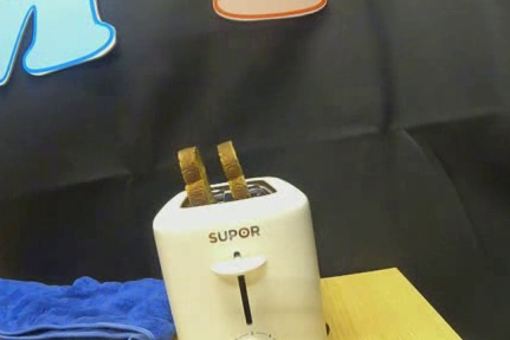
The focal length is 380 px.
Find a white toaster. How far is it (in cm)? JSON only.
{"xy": [236, 248], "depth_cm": 25.7}
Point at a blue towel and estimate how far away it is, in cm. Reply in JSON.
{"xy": [89, 319], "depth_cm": 37.0}
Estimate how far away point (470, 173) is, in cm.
43.7
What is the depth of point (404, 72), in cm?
44.0
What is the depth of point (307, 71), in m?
0.463
